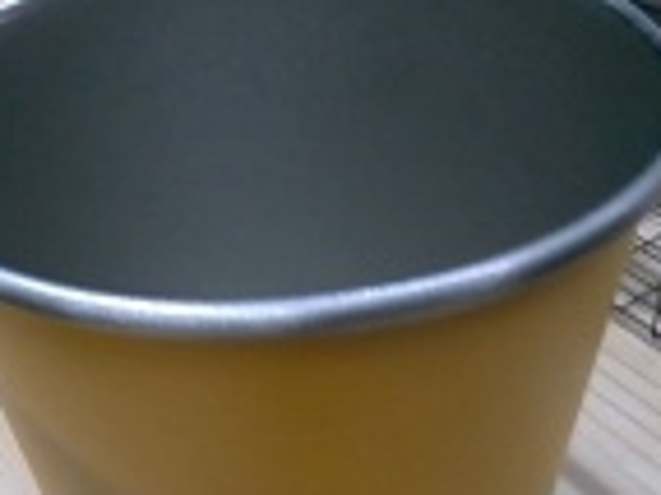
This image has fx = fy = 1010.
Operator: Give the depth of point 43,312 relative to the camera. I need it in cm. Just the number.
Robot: 7.7
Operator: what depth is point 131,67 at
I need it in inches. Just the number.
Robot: 5.6
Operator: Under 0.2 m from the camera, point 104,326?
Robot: yes
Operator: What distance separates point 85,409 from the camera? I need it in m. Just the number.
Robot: 0.087
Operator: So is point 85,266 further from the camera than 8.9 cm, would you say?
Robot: yes
